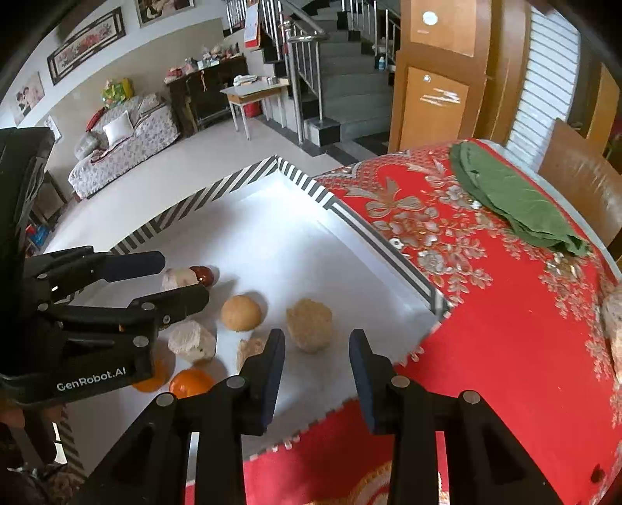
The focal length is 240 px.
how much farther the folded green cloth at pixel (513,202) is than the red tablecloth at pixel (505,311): 53 mm.
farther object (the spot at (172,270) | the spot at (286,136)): The spot at (286,136).
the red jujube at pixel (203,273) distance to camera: 180 mm.
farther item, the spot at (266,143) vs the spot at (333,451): The spot at (266,143).
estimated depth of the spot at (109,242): 1395 mm.
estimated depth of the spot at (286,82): 1557 mm.
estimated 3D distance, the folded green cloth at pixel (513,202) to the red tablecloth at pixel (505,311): 158 mm.
